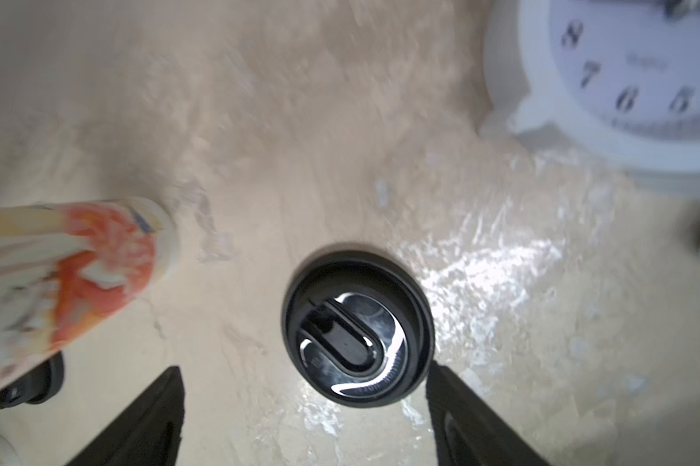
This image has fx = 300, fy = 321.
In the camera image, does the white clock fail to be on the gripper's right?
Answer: No.
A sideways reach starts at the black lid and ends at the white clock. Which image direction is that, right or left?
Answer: Right.
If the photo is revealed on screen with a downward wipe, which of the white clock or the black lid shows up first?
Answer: The white clock.
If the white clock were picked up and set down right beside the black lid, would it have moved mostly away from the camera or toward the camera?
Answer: Away from the camera.
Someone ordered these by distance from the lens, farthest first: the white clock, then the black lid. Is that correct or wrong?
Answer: Wrong.
